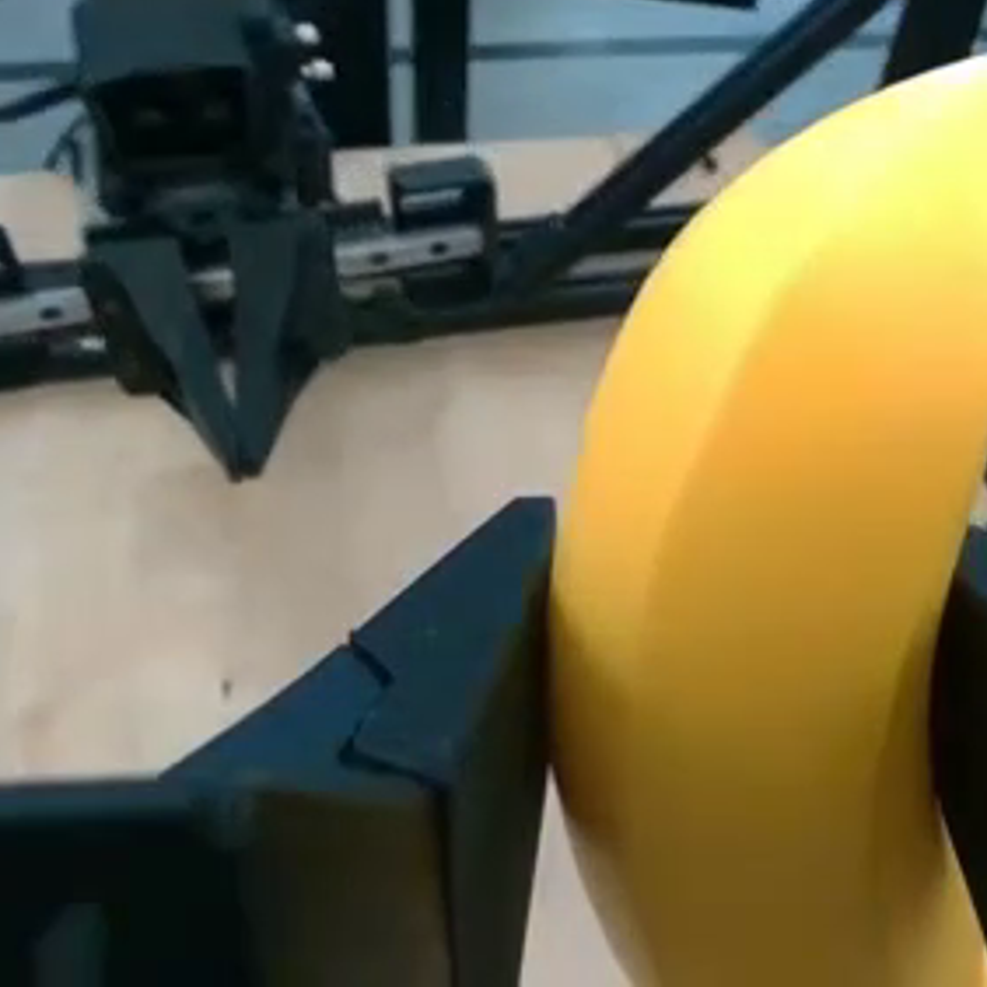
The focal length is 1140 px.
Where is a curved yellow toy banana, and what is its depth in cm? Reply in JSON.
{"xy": [792, 421], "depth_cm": 7.0}
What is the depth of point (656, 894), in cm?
7.6
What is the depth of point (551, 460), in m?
0.560
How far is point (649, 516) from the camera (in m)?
0.071
